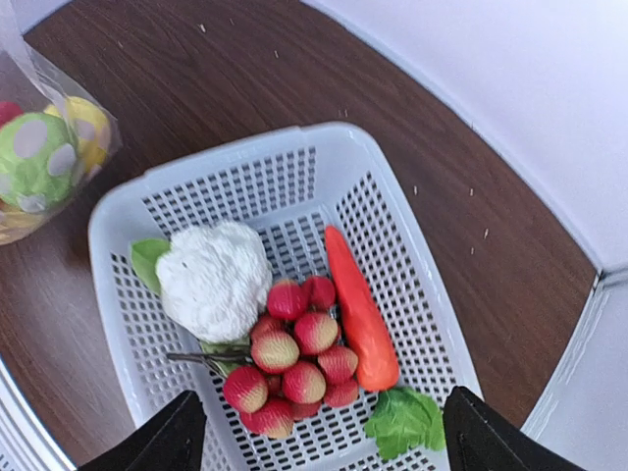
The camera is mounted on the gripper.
If the image were rotated 180 degrees, which side of the smooth orange carrot at x=358, y=309 would the bumpy white cauliflower at x=214, y=280 be on, left or right?
Answer: right
To centre the bumpy white cauliflower at x=214, y=280 in the photo, should the camera be panned right or left?
Answer: left
